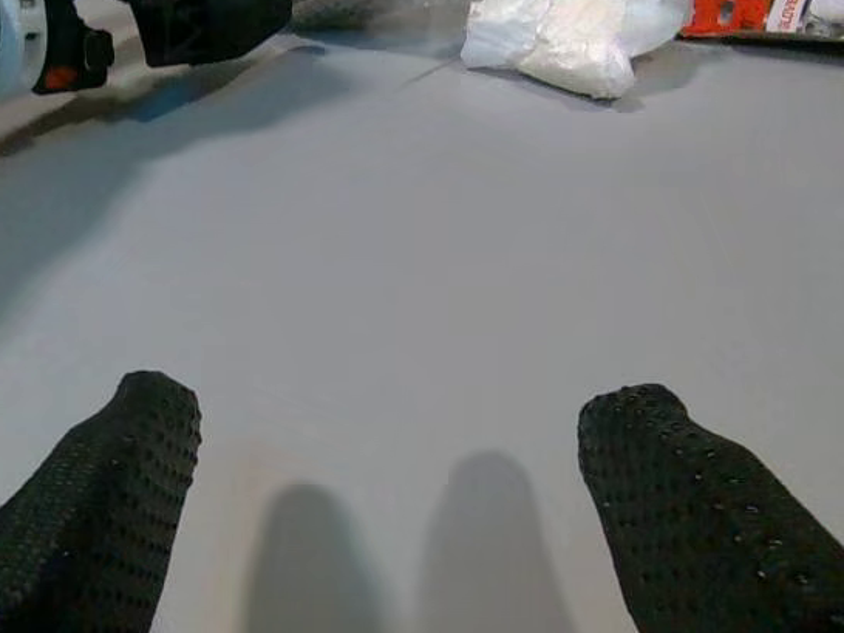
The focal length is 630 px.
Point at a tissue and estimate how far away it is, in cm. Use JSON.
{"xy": [574, 39], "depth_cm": 21.6}
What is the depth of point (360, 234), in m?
0.179
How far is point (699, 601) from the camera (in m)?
0.067
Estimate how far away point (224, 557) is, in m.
0.115
